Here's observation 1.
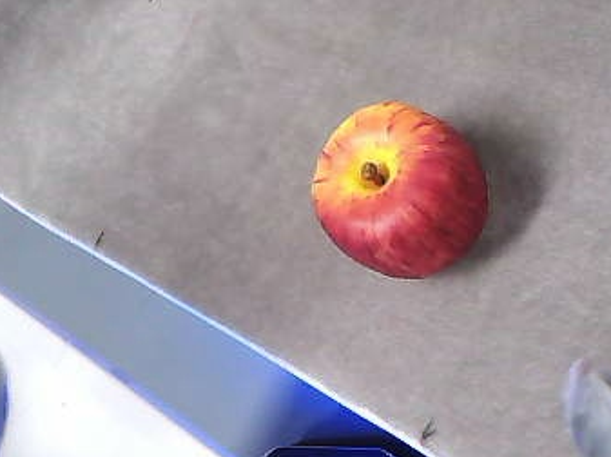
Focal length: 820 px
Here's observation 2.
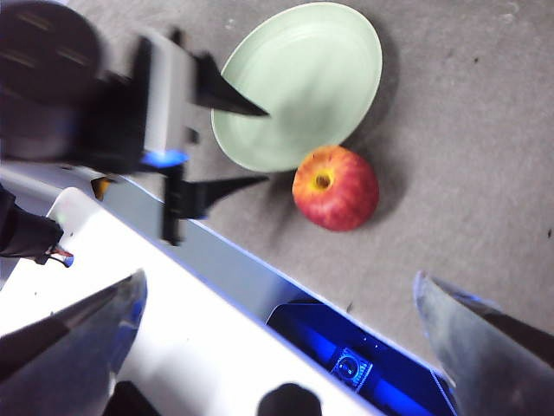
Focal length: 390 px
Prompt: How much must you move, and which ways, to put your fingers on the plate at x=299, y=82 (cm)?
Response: 2cm to the right, then 4cm up, then 35cm forward

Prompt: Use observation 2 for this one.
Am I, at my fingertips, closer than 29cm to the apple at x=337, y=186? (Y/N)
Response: Y

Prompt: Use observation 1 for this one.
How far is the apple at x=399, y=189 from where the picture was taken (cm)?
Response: 32cm

